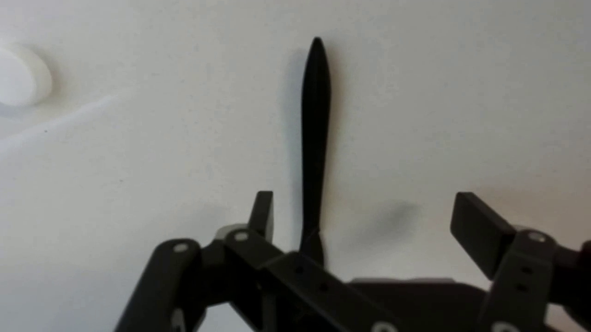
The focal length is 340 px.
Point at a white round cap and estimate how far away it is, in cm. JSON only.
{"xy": [20, 76], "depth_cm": 15.6}
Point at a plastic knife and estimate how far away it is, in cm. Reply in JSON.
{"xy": [316, 129], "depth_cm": 15.7}
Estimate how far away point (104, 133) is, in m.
0.170
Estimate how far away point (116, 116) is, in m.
0.166
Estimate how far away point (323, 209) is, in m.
0.180
